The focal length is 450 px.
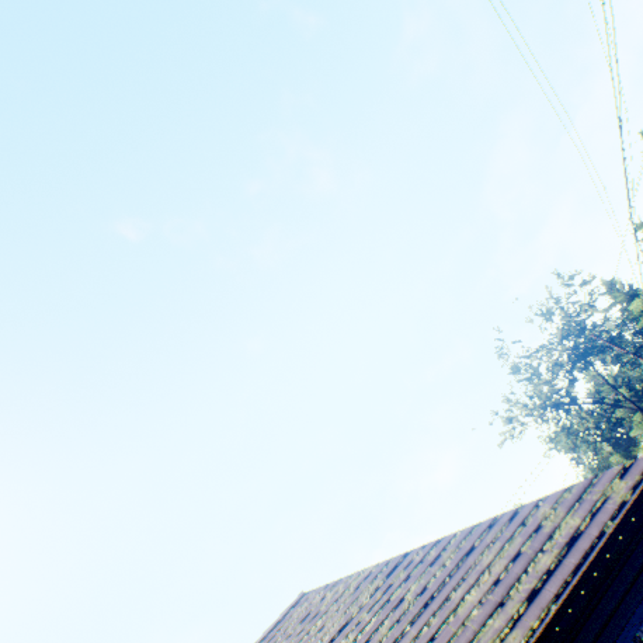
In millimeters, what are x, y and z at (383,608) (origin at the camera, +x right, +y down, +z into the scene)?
(1100, 4837, 7315)

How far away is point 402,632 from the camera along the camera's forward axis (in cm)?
640

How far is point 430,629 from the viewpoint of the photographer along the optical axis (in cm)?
597

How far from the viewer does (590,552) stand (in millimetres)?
4887

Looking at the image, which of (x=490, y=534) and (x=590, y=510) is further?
(x=490, y=534)

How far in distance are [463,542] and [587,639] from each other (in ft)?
8.49

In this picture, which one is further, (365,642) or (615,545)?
(365,642)

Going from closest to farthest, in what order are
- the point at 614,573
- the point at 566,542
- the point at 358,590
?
the point at 614,573 → the point at 566,542 → the point at 358,590

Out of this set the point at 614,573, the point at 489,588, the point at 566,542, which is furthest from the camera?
the point at 489,588

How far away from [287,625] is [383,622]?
374 centimetres

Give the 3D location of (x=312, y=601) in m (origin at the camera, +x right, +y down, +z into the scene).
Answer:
(-0.13, 6.19, 9.76)

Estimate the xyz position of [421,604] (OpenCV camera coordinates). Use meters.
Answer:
(1.58, 4.33, 6.60)

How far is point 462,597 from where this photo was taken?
600cm

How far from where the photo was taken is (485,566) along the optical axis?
20.2ft

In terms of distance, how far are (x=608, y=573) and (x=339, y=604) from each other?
5.71 m

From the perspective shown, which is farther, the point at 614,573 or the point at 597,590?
the point at 614,573

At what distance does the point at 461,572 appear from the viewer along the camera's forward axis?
21.3 ft

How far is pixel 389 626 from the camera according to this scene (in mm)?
6766

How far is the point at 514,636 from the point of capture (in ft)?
15.6

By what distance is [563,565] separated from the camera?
505 cm

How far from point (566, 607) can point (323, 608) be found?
5805 millimetres

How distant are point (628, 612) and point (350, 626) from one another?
472 centimetres

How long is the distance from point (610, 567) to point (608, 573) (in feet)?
0.20
